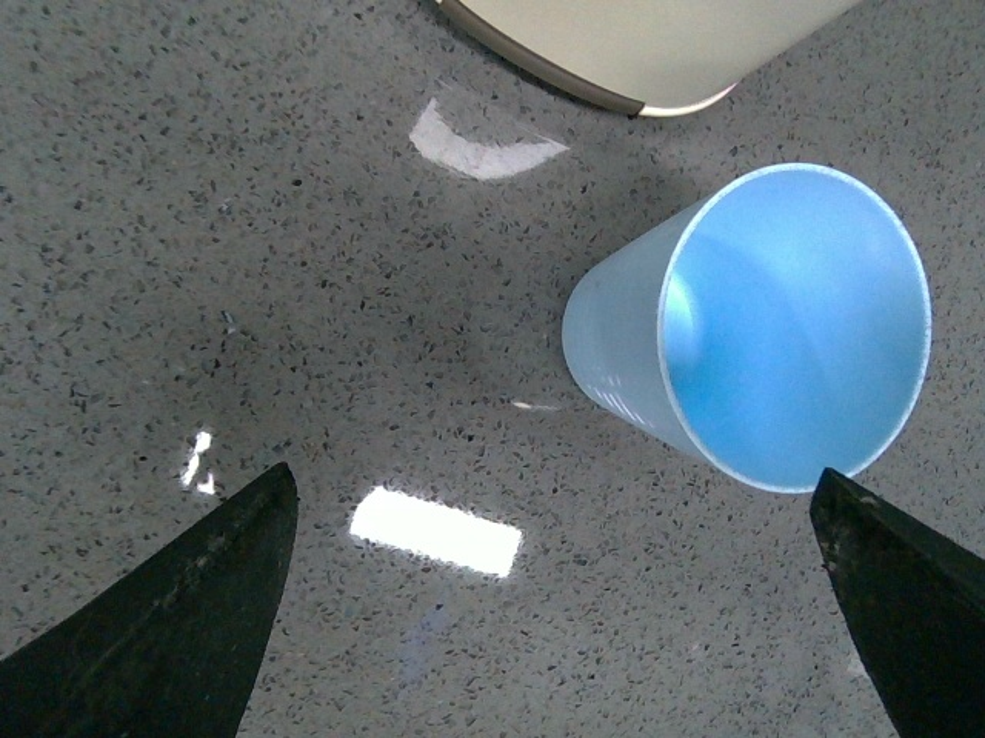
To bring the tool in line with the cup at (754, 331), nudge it right.
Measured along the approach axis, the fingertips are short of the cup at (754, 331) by 10.1 cm.
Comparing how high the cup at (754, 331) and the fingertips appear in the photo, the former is higher.
